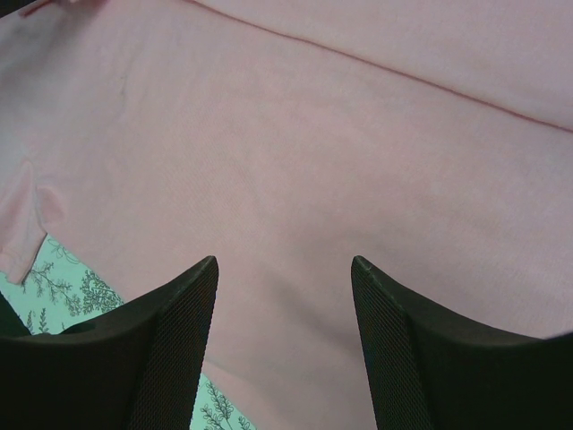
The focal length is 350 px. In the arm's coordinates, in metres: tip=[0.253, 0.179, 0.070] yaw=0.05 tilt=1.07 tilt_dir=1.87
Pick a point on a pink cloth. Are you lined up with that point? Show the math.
Pink cloth: pixel (175, 133)
Where the gripper would land if it went straight down: (327, 265)
Error right in the picture ≈ -0.115 m
Error up in the picture ≈ 0.098 m
Picture right, in the arm's axes = (cos(yaw), sin(yaw)) = (cos(0.05), sin(0.05)) = (0.999, 0.050)
Picture up, in the arm's axes = (-sin(yaw), cos(yaw)) = (-0.050, 0.999)
Move = error right * picture right + error up * picture up = -0.115 * (0.999, 0.050) + 0.098 * (-0.050, 0.999) = (-0.120, 0.092) m
Target = tip + move = (0.253, 0.179) + (-0.120, 0.092) = (0.133, 0.271) m
Length of the move = sqrt((-0.120)^2 + 0.092^2) = 0.151 m
Lined up (within 0.02 m)? 0.151 >= 0.02, so no
